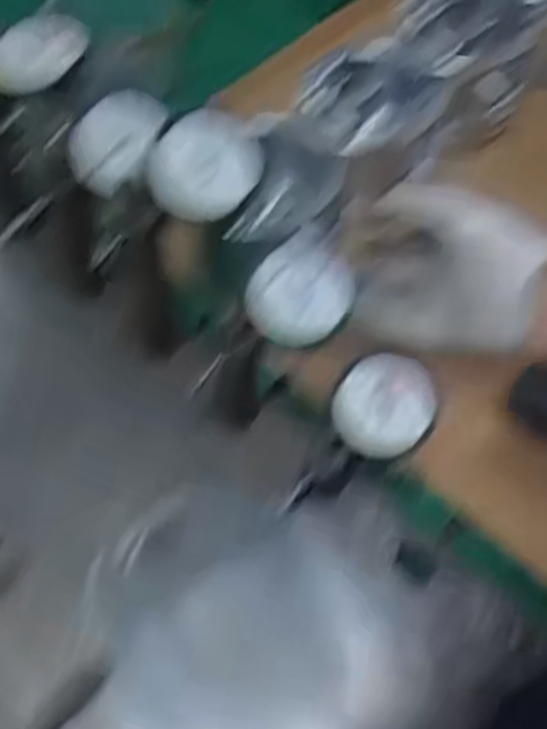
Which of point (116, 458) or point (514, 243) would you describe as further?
point (514, 243)

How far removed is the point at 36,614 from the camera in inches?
15.83

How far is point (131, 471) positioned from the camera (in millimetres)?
440

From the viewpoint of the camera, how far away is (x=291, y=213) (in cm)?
62.8

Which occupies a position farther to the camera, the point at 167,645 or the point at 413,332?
the point at 413,332

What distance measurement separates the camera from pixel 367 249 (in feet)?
2.059

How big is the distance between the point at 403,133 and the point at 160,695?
1.718 ft

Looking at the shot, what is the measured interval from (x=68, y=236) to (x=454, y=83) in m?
0.381

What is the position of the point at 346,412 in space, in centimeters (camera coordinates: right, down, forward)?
(3.7, 2.6, 42.8)

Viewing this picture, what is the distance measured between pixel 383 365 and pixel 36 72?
0.244 metres

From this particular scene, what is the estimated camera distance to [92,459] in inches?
17.37

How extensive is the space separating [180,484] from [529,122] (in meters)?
0.544

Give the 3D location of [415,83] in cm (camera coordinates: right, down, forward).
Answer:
(11.7, -23.2, 74.8)

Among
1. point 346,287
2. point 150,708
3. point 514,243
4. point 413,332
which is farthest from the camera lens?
point 413,332

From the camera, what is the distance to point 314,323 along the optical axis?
16.48 inches

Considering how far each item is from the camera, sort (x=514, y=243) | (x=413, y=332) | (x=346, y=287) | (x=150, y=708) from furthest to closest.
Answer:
1. (x=413, y=332)
2. (x=514, y=243)
3. (x=346, y=287)
4. (x=150, y=708)

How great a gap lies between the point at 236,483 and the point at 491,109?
490 mm

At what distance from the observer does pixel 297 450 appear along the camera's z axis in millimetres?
465

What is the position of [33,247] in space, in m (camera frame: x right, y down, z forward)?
(-0.158, -0.075, 0.548)

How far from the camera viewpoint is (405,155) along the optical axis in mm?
737

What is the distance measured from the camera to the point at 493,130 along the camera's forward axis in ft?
2.609

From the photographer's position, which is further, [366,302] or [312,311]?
[366,302]

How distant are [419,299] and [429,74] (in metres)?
0.266
